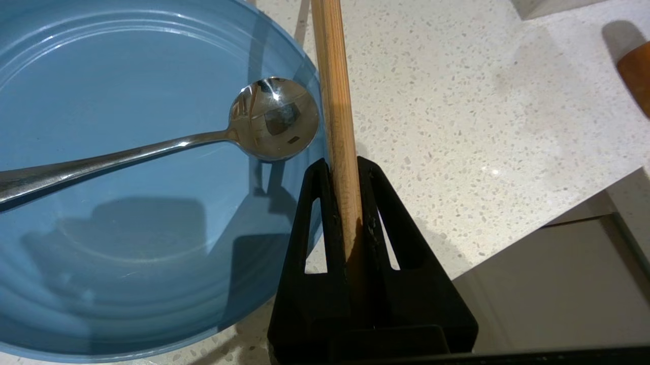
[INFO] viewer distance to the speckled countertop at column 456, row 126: 9.6 inches
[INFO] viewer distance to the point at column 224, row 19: 8.1 inches
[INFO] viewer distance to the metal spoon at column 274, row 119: 7.6 inches
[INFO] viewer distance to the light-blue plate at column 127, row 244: 6.8 inches
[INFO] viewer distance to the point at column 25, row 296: 5.9 inches
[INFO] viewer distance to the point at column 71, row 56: 7.3 inches
